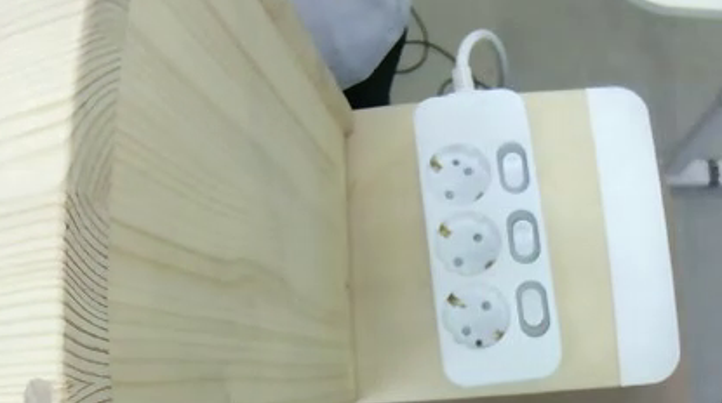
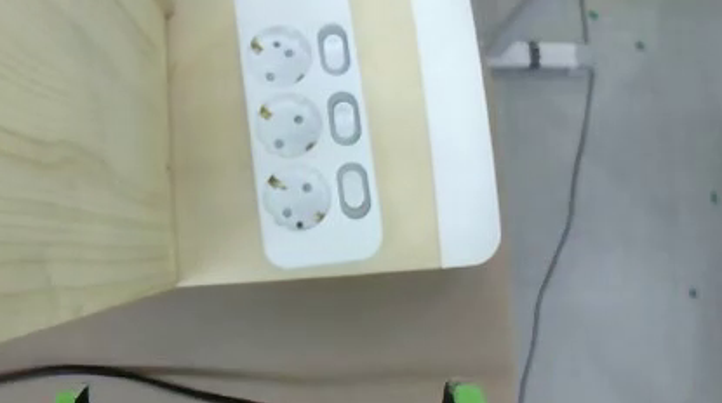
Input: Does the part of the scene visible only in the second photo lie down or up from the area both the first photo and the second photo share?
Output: down
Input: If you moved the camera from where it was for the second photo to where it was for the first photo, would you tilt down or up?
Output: up
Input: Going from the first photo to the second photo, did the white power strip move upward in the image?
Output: yes
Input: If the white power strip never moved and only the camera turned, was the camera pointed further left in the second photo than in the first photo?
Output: no
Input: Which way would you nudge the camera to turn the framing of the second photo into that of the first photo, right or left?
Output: left
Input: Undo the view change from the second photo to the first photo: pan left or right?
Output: right
